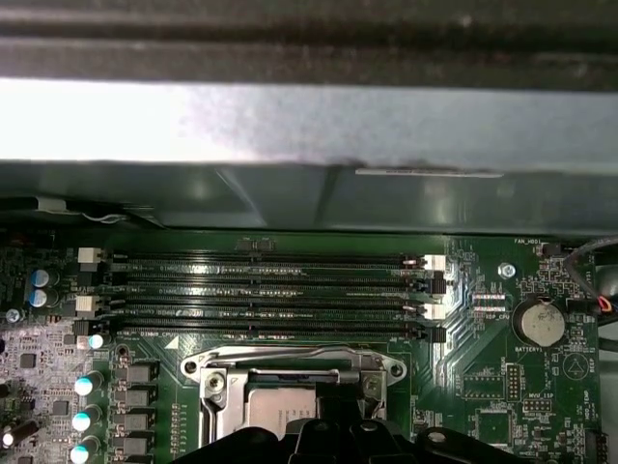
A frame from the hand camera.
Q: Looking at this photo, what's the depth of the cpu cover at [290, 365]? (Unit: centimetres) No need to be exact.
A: 17
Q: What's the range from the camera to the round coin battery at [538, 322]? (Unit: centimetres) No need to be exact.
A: 17
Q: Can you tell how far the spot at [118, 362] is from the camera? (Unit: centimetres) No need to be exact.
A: 17
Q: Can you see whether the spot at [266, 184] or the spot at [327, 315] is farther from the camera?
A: spot at [327, 315]
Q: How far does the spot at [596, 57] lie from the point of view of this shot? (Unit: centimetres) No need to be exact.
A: 3
